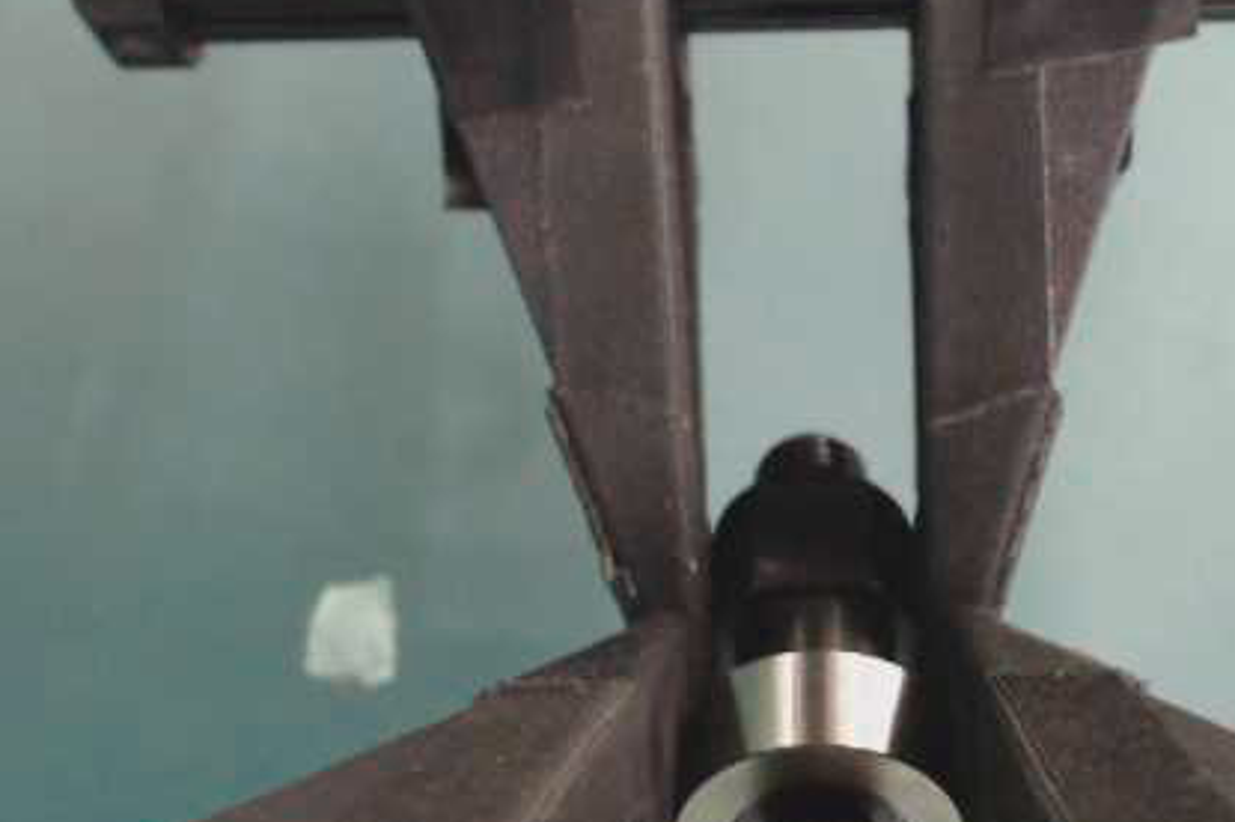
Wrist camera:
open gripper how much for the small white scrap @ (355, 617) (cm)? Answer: 1.2 cm
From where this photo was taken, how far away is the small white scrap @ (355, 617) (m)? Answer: 0.263 m
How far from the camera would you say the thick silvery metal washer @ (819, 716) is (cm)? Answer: 15.5 cm
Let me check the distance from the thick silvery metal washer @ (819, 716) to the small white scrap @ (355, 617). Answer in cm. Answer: 12.7 cm
